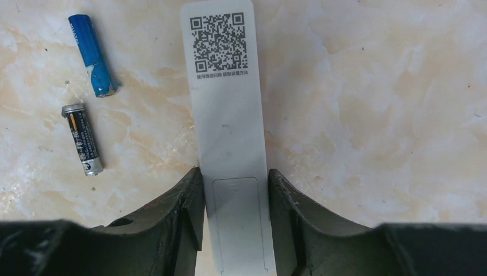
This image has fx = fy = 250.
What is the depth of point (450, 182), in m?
0.152
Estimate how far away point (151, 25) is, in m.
0.136
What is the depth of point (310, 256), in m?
0.056
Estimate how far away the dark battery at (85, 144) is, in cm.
14.4
